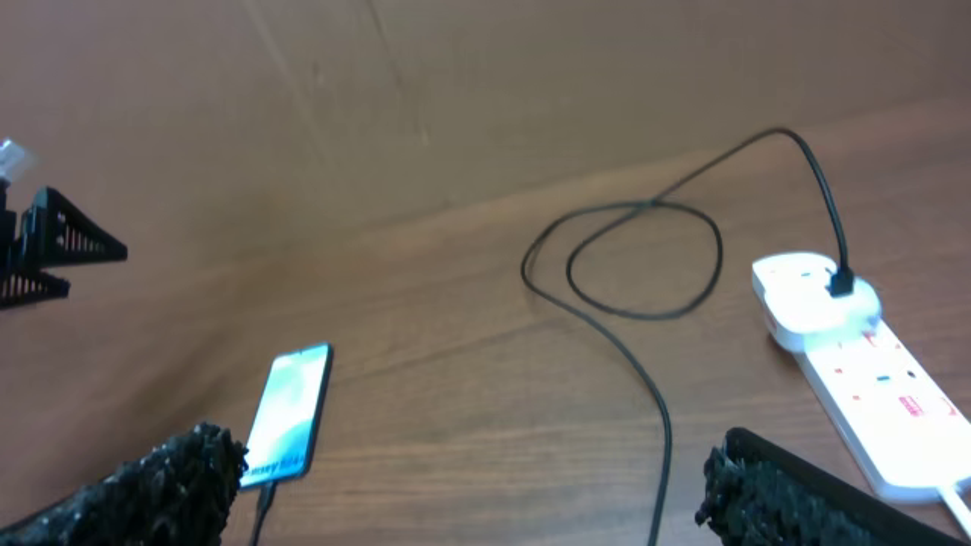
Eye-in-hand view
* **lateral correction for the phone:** Left
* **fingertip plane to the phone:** 289 mm
